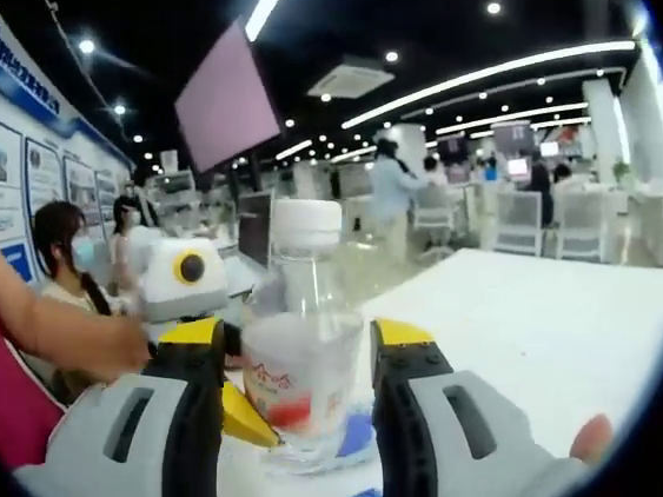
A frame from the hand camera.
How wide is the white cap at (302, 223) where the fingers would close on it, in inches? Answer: 0.8 in.
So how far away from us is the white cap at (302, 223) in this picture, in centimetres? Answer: 10.5 cm.
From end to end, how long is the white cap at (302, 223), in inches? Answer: 1.2 in.
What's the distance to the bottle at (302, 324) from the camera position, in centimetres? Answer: 9.6 cm.
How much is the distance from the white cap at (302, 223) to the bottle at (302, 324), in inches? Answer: 1.7 in.
